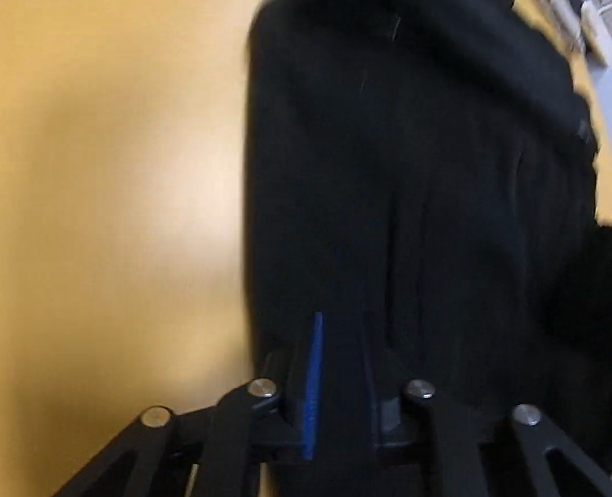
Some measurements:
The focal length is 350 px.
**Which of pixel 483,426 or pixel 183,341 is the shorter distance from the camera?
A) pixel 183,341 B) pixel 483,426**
B

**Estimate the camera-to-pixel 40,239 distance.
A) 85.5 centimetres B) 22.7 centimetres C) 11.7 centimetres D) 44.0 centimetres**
C

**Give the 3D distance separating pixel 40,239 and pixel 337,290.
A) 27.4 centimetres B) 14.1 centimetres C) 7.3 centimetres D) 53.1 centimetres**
B

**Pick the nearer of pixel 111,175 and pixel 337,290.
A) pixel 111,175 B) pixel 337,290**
A

